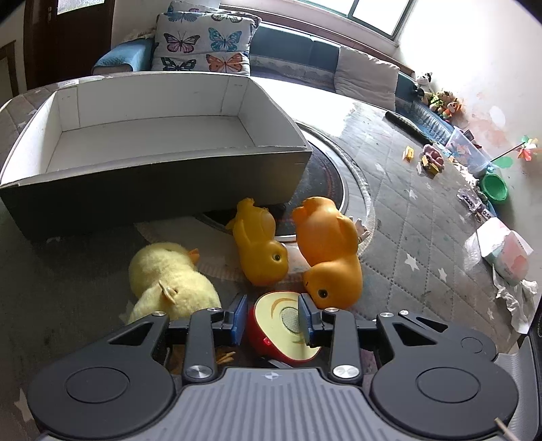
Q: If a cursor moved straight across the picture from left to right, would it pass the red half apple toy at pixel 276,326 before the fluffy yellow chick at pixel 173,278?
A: No.
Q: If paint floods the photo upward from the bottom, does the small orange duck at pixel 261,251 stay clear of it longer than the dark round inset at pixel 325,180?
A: No.
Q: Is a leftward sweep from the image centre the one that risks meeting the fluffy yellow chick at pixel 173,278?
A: Yes.
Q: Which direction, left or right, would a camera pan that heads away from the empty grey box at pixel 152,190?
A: Right.
